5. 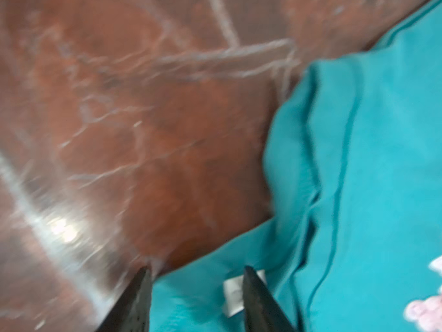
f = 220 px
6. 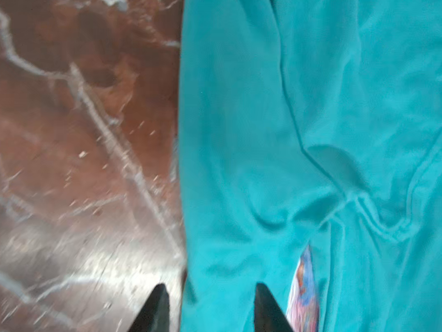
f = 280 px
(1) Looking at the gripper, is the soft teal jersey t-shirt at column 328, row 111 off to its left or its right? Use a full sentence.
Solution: To line up with the soft teal jersey t-shirt at column 328, row 111, the gripper must shift right.
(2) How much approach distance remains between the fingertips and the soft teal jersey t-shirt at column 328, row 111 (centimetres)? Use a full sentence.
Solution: To be level with the soft teal jersey t-shirt at column 328, row 111, the gripper must still advance 8.7cm.
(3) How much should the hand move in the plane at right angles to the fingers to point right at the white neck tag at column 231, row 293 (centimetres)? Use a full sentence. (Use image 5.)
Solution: Before approaching the white neck tag at column 231, row 293, the arm must first move 1.8cm to the right and 1.0cm down.
